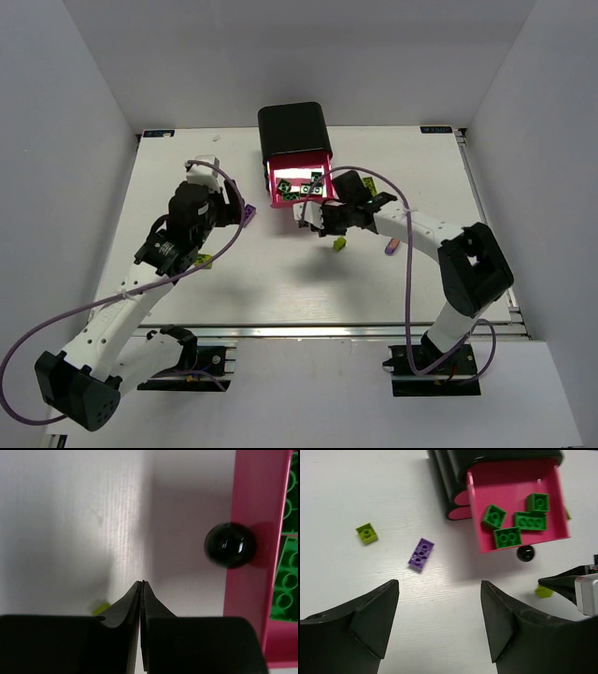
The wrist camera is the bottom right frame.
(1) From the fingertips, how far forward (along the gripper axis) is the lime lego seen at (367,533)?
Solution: 209 mm
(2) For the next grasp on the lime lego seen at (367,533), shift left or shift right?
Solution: Left
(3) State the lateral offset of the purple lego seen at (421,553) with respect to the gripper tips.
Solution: Left by 47 mm
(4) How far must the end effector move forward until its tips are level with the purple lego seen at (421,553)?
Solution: 182 mm
